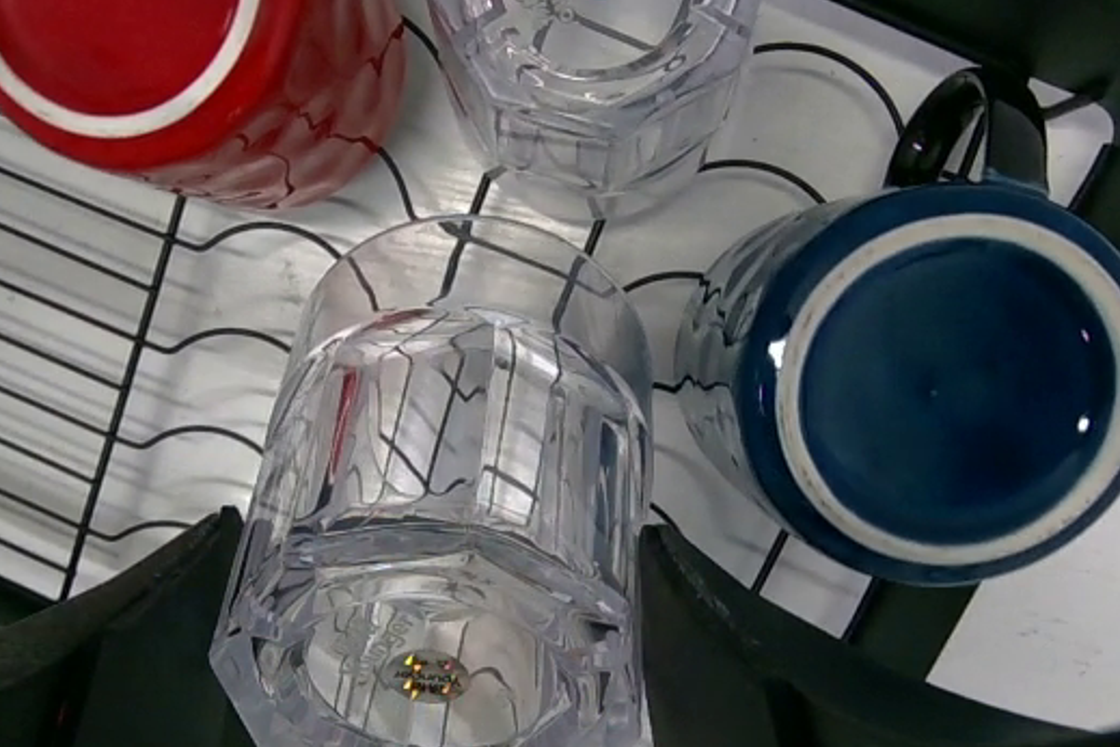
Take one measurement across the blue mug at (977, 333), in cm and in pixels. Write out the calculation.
True span ~ 8.1 cm
Opposite edges: (760, 504), (1101, 237)
Apparent span = sqrt((1101 - 760)**2 + (504 - 237)**2) = 433 px
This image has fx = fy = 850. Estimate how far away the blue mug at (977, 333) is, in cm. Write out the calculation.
Distance = focal length * true span / apparent span = 850 * 8.1 / 433 = 15.9 cm
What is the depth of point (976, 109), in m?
0.21
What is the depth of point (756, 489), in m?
0.18
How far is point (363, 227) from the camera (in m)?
0.27
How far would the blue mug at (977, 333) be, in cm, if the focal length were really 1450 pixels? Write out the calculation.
Distance = focal length * true span / apparent span = 1450 * 8.1 / 433 = 27.1 cm
